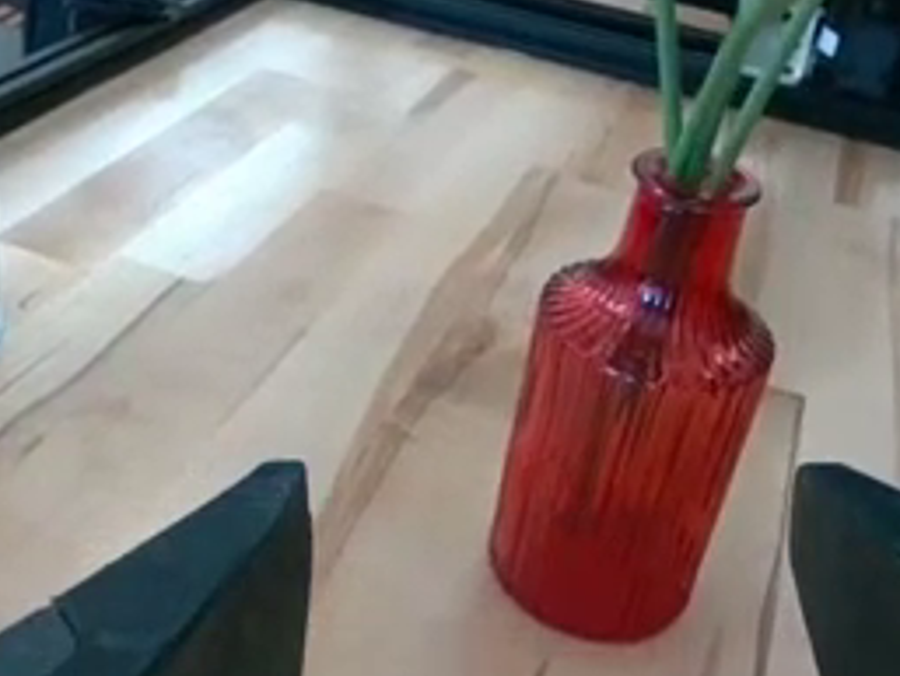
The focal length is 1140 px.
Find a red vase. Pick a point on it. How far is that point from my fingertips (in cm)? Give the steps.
Where the fingertips would meet: at (559, 509), depth ≈ 11.0 cm
Red vase: at (649, 348), depth ≈ 26.3 cm
Forward = object depth − fingertip depth = 26.3 − 11.0 = 15.3 cm
Right of the fingertips ≈ 3.5 cm
Down from the fingertips ≈ -1.0 cm
Straight-line distance = √(forward² + right² + down²) = √(15.3² + 3.5² + (-1.0)²) = 15.7 cm
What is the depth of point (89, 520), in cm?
31.8
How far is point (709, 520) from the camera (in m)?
0.292
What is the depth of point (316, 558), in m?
0.319
